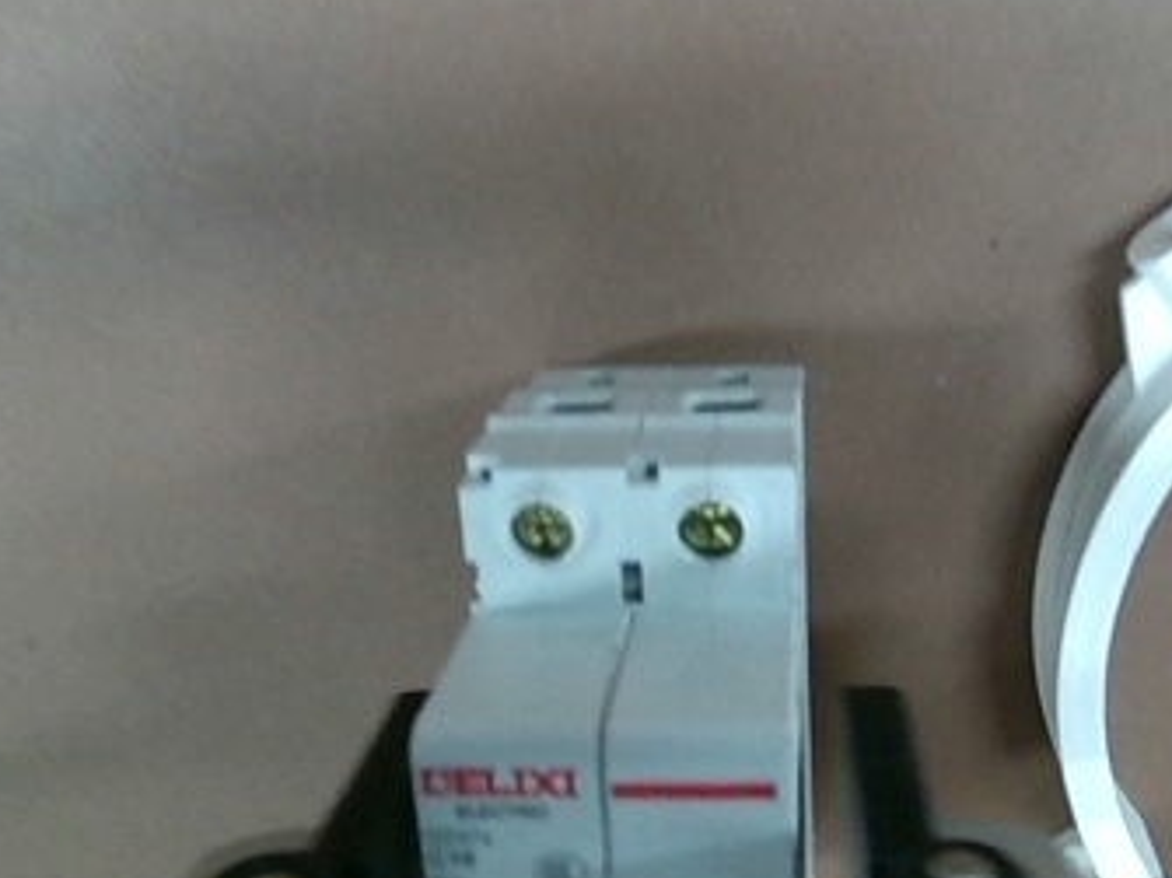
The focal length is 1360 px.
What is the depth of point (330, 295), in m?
0.17
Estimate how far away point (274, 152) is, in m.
0.17
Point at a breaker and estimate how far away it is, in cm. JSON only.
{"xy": [606, 750], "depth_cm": 11.8}
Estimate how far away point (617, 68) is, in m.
0.17
